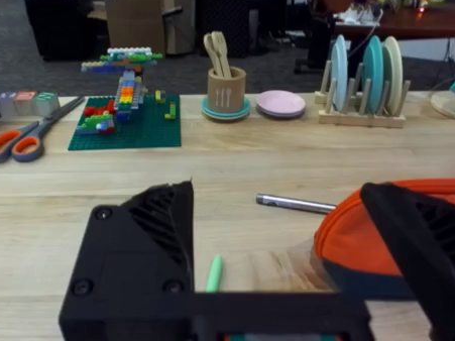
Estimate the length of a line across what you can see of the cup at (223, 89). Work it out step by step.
Real size ≈ 5.6 cm
Endpoints: (208, 89), (245, 90)
Size in pixels = √((245 − 208)² + (90 − 89)²) = 37 px
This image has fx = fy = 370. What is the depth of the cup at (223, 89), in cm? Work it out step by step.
Distance from the camera = focal length × real size / size in pixels = 370 × 5.6 / 37 = 56.0 cm
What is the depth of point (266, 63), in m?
3.053
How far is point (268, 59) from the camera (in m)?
3.115
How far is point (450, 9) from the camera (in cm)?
147.3
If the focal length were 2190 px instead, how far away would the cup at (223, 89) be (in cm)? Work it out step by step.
Distance from the camera = focal length × real size / size in pixels = 2190 × 5.6 / 37 = 331.5 cm
